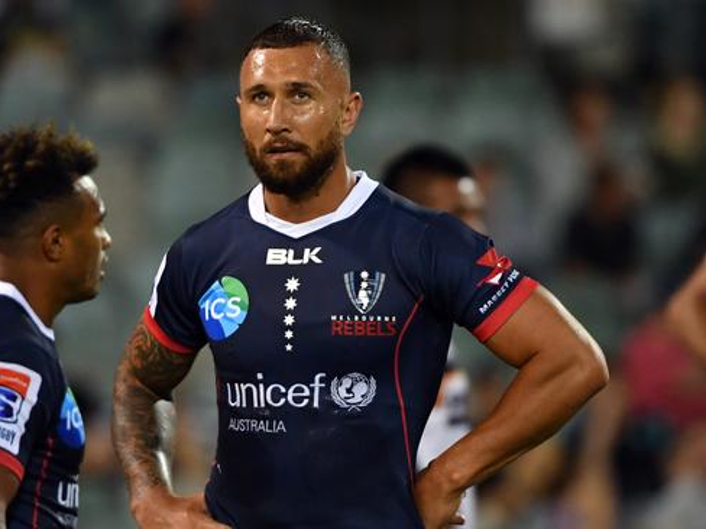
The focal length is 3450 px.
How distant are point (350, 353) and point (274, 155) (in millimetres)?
578

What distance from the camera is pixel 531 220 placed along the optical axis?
75.0 feet

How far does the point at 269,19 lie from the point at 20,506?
53.5 ft

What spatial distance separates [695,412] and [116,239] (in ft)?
19.5

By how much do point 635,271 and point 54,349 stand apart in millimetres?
12086

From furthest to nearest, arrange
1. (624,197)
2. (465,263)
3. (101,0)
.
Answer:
(101,0), (624,197), (465,263)

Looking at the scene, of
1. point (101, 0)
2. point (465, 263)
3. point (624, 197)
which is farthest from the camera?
point (101, 0)

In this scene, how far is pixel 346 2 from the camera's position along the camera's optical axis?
27220 mm

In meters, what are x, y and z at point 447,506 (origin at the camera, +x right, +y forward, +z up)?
(0.25, 9.17, -0.64)

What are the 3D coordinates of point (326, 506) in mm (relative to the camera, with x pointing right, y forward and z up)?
(-72, 9234, -648)

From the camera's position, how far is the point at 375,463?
9243mm

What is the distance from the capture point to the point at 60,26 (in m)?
26.7

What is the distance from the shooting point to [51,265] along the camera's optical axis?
1076cm

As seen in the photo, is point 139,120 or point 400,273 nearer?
point 400,273

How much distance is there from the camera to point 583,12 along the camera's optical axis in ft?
81.2

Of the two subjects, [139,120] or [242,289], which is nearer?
[242,289]

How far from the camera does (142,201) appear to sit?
25.0 m

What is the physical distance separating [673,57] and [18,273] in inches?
541

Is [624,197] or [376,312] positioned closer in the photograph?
[376,312]

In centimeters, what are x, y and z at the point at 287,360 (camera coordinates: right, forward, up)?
(-18, 929, -26)

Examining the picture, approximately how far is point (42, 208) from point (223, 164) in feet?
48.4

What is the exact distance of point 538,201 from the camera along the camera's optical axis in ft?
76.1

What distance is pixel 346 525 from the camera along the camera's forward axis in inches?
363
